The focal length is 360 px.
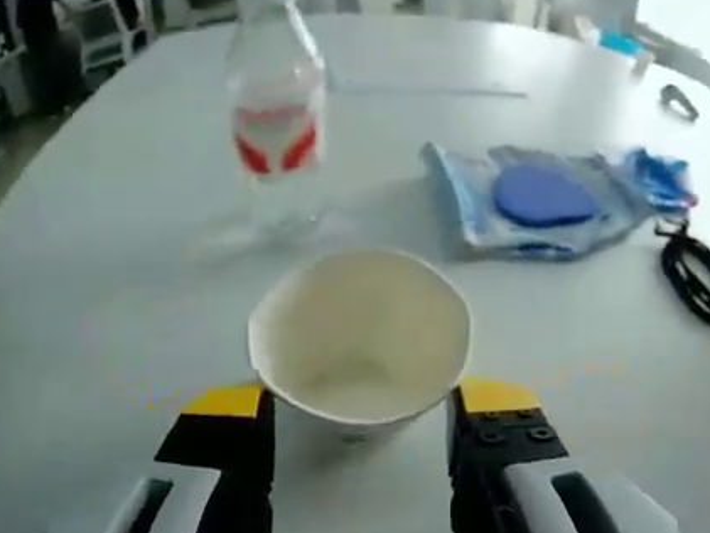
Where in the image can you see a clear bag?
(543, 201)

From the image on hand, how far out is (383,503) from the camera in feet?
0.469

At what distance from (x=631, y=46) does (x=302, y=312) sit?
1.968 meters

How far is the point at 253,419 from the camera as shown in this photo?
0.283ft

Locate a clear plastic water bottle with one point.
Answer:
[275, 95]

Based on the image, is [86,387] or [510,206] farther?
[510,206]

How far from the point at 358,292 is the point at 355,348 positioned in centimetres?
2.7

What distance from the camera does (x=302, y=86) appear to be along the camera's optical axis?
0.540ft

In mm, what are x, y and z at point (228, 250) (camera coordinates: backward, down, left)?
(-243, -10, 90)

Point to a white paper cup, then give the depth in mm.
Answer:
[360,336], 148 mm

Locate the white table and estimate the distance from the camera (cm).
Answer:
[80,323], 19.5 cm

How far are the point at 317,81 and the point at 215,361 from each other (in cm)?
16.4

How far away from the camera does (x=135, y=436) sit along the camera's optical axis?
0.154 m

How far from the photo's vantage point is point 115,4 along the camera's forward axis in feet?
4.989

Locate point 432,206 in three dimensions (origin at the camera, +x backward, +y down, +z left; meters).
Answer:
(-0.276, -0.047, -0.062)

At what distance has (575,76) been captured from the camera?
0.559 meters

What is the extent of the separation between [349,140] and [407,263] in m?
0.242

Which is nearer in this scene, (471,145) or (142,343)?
(142,343)

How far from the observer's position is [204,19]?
1.850 metres

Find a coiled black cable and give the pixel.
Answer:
(700,277)

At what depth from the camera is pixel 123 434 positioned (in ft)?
0.503

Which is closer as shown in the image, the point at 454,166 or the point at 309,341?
the point at 309,341
